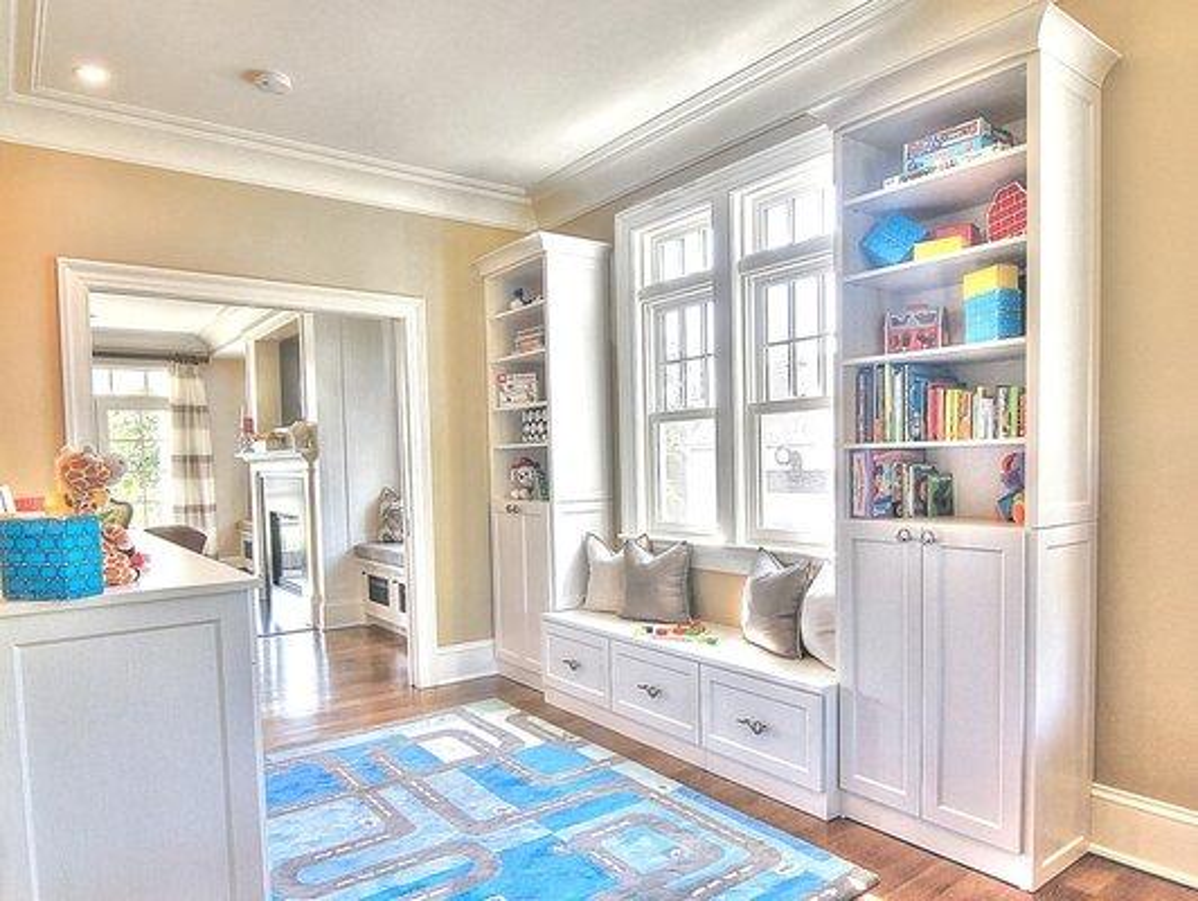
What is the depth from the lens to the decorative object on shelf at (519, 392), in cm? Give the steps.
Opposite edges: (493, 390), (541, 390)
Real size across the line of sight ≈ 28.9 cm
Size in pixels = 541 − 493 = 48 px
Focal length ≈ 750 px
Depth = focal length × real size ÷ size in pixels = 750 × 28.9 ÷ 48 = 451.6 cm
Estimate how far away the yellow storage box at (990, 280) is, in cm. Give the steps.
Opposite edges: (961, 285), (1020, 273)
Real size across the line of sight ≈ 18.4 cm
Size in pixels = √((1020 − 961)² + (285 − 273)²) = 60 px
Depth = focal length × real size ÷ size in pixels = 750 × 18.4 ÷ 60 = 230.0 cm
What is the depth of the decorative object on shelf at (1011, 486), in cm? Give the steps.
Opposite edges: (1013, 451), (1011, 522)
Real size across the line of sight ≈ 22.9 cm
Size in pixels = √((1013 − 1011)² + (522 − 451)²) = 71 px
Depth = focal length × real size ÷ size in pixels = 750 × 22.9 ÷ 71 = 241.9 cm
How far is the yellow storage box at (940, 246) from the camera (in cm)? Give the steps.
Opposite edges: (912, 254), (967, 241)
Real size across the line of sight ≈ 18.2 cm
Size in pixels = √((967 − 912)² + (254 − 241)²) = 57 px
Depth = focal length × real size ÷ size in pixels = 750 × 18.2 ÷ 57 = 239.5 cm
